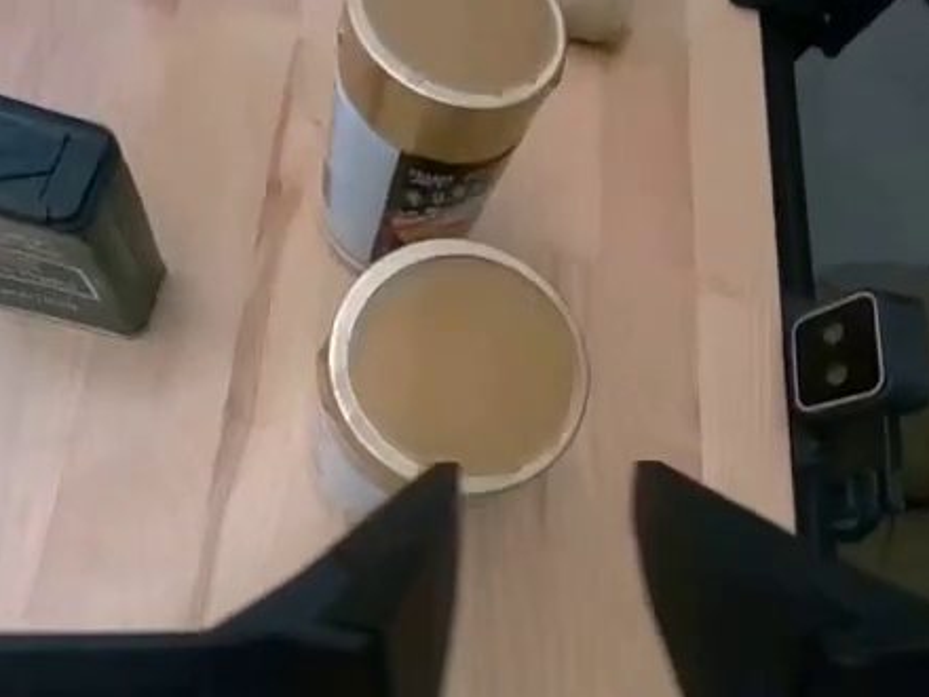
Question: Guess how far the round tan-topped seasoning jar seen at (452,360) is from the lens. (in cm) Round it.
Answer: 15 centimetres

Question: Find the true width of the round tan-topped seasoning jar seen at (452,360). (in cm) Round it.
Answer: 6 centimetres

